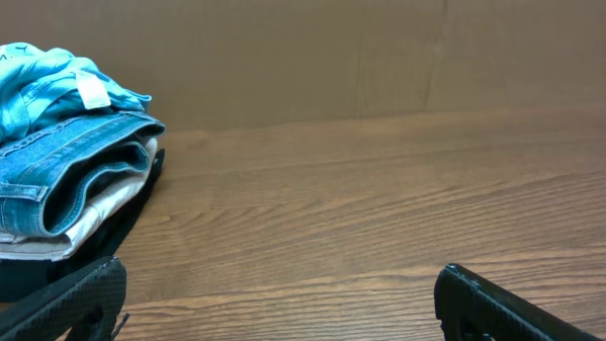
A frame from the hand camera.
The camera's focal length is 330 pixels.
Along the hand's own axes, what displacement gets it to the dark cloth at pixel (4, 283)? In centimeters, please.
It's 24.1 centimeters to the left, 14.9 centimeters down and 13.4 centimeters forward in the gripper's frame.
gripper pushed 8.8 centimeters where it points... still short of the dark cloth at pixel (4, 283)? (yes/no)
Yes.
